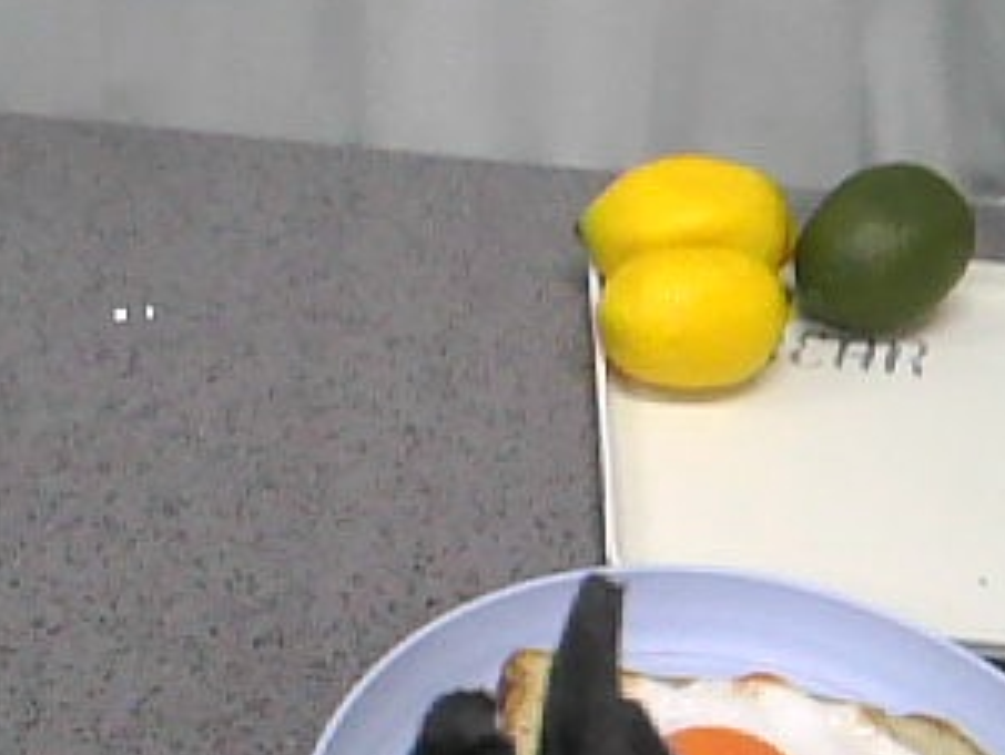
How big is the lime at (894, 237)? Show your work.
True size ≈ 7.7 cm
Edges: (815, 317), (949, 183)
Apparent size = √((949 − 815)² + (317 − 183)²) = 190 px
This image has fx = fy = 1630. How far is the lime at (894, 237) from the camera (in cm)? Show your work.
Depth = focal length × true size ÷ apparent size = 1630 × 7.7 ÷ 190 = 66.1 cm
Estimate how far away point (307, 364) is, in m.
0.631
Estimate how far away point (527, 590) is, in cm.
48.2
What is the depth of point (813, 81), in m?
0.791
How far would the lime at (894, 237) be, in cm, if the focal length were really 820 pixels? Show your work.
Depth = focal length × true size ÷ apparent size = 820 × 7.7 ÷ 190 = 33.2 cm
